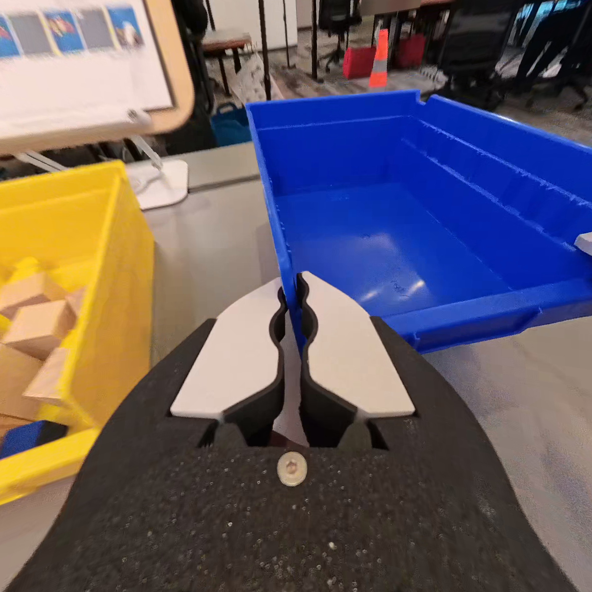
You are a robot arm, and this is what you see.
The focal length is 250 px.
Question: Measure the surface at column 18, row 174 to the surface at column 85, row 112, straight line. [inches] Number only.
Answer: 119.5

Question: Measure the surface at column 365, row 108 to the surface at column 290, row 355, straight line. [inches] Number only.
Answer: 12.0

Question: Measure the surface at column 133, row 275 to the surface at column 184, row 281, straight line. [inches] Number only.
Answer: 2.7

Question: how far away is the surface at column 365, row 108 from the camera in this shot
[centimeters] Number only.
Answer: 30.0

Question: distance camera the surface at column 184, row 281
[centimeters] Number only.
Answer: 30.3

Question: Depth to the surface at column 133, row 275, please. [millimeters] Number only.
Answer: 239

